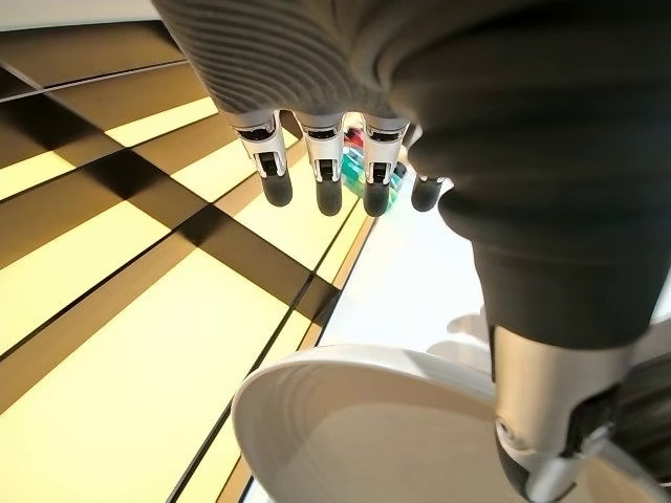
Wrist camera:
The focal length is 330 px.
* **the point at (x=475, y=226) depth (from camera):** 6.3 centimetres
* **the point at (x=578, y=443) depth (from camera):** 7.5 centimetres
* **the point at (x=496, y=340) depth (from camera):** 7.6 centimetres
